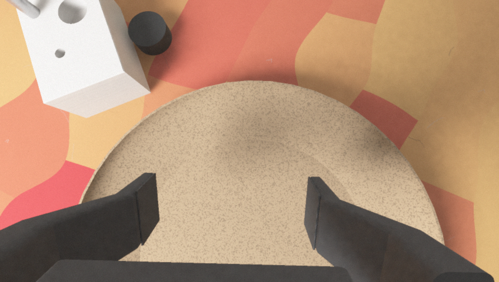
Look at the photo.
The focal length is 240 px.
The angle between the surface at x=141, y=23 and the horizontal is 0°.
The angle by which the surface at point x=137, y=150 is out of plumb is 58°.
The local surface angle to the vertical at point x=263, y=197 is 90°.
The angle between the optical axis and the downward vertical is 8°.
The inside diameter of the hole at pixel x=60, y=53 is 6 mm.
